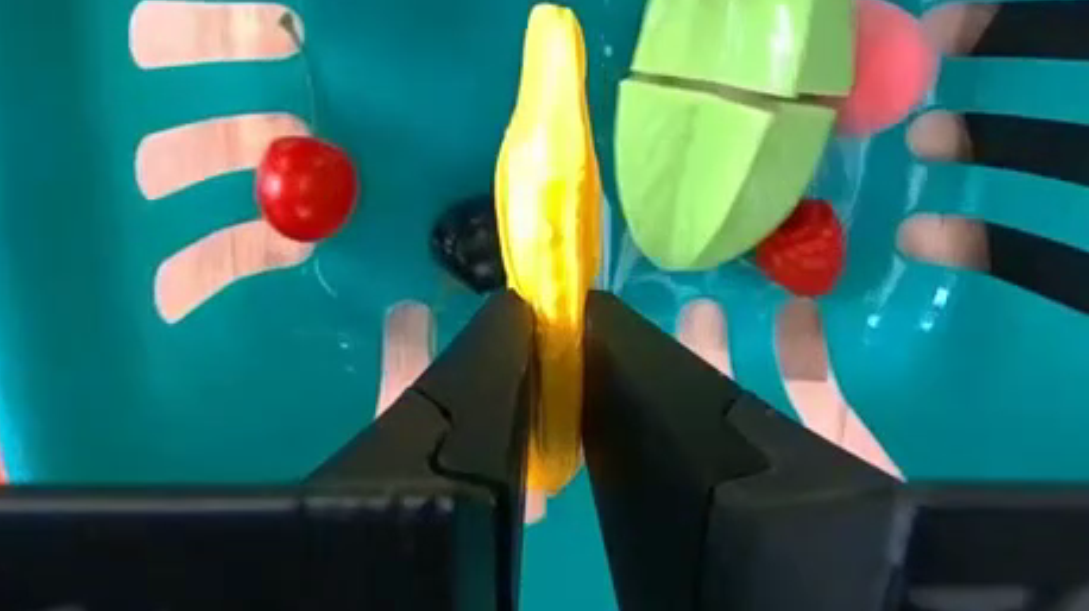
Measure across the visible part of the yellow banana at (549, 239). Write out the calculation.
Actual size: about 7.1 cm
Opposite edges: (549, 3), (549, 495)
Apparent size = 495 - 3 = 492 px
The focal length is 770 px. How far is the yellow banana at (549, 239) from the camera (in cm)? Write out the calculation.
Distance from the camera = focal length * actual size / apparent size = 770 * 7.1 / 492 = 11.1 cm
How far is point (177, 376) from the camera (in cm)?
16.1
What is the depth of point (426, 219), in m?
0.203
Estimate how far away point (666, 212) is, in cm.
16.8
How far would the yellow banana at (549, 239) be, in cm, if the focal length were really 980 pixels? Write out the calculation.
Distance from the camera = focal length * actual size / apparent size = 980 * 7.1 / 492 = 14.1 cm
